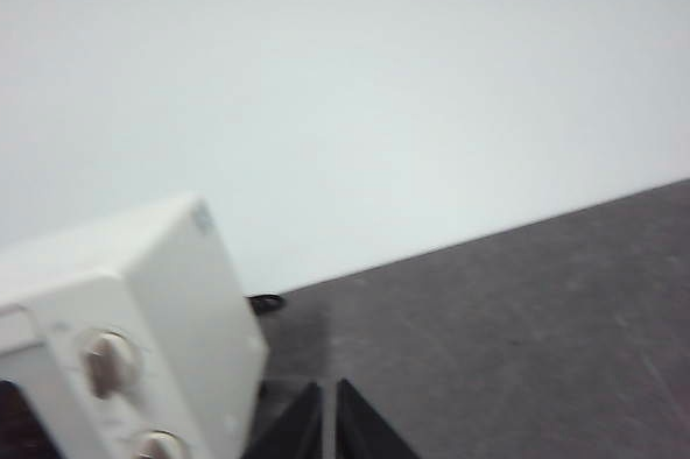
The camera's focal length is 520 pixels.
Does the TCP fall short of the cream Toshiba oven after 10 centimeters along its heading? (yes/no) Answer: yes
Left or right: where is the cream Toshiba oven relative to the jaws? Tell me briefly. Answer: That's left.
